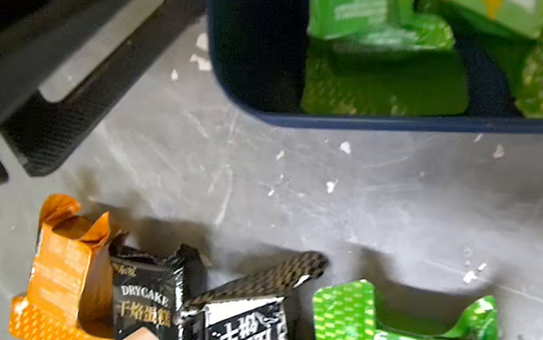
I'd like to know which is nearer the camera: the spot at pixel <118, 69> or the spot at pixel <13, 94>.
The spot at pixel <13, 94>.
What's the depth of the spot at pixel <58, 189> in this frame in cm?
26.4 cm.
Find the real distance, not the image one, between the spot at pixel <367, 172> and the spot at pixel <26, 336>. Give it in cm.
20.7 cm.
What's the depth of the spot at pixel <93, 207> in this frame in cm?
25.3 cm.
The spot at pixel <278, 43> is it farther from camera than the spot at pixel <26, 336>? Reply YES or NO.
NO.
